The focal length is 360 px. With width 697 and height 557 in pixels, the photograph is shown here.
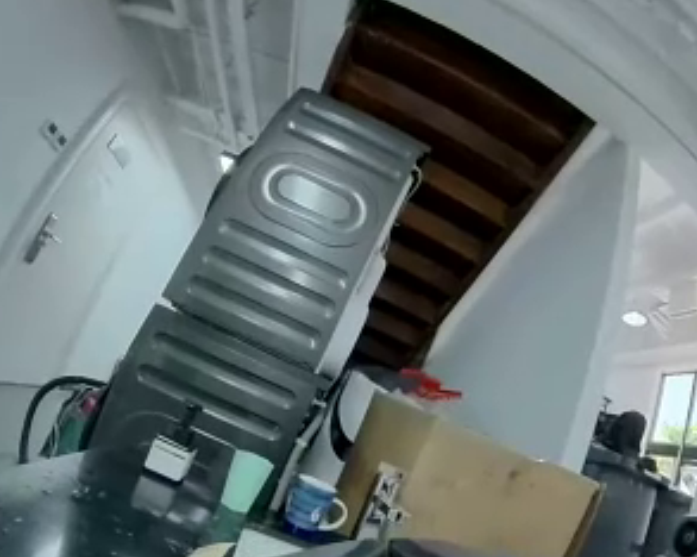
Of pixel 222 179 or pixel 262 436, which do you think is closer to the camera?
pixel 262 436

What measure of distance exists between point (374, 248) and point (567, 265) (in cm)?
97.7

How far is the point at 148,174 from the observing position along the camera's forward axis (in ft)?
9.196

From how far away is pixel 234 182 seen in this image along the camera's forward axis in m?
1.047

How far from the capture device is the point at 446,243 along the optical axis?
206.7 cm

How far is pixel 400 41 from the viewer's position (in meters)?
1.613

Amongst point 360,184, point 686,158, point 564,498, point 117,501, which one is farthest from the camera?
point 686,158

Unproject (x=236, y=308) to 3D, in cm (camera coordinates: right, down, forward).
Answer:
(-29.5, 7.2, 93.9)

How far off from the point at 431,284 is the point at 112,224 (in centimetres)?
238.4

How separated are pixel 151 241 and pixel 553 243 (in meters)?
3.211

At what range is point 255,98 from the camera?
2.333 meters

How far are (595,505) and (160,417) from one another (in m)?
1.158

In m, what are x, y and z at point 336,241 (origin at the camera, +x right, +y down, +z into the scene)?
(-0.034, -0.105, 1.036)

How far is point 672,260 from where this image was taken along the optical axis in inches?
106.78

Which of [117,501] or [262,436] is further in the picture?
[262,436]

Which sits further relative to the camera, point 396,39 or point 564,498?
point 396,39

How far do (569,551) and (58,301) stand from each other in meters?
3.104

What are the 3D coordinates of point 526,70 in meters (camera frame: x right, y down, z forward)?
(0.721, -0.921, 1.388)

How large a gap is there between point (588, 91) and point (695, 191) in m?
0.727

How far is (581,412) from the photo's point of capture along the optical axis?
0.948 metres

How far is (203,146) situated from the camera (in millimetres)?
3175

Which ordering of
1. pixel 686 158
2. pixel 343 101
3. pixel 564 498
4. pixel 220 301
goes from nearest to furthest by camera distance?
pixel 564 498 < pixel 220 301 < pixel 686 158 < pixel 343 101

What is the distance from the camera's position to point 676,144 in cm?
122.0
